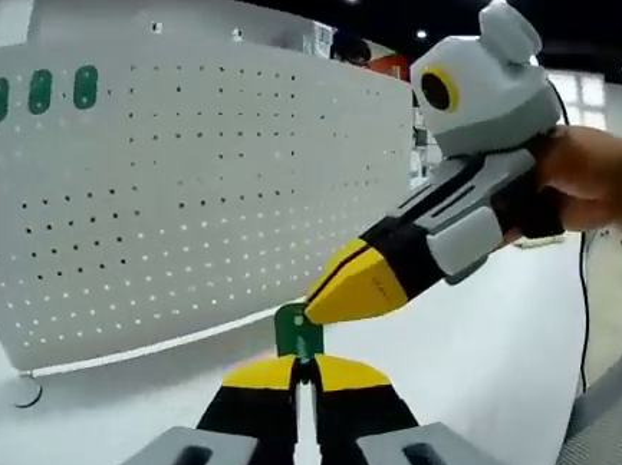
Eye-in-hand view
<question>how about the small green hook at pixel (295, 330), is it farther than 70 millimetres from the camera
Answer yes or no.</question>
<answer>Yes.</answer>
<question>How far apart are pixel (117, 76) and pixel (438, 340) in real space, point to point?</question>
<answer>Around 491 millimetres.</answer>
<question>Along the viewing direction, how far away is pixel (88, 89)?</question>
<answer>Around 215 millimetres.</answer>
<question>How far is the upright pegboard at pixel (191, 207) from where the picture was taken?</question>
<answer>Around 323 millimetres.</answer>
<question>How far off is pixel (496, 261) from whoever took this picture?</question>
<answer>Around 601 millimetres.</answer>
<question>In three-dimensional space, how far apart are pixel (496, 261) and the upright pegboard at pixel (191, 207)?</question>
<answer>Around 632 millimetres.</answer>
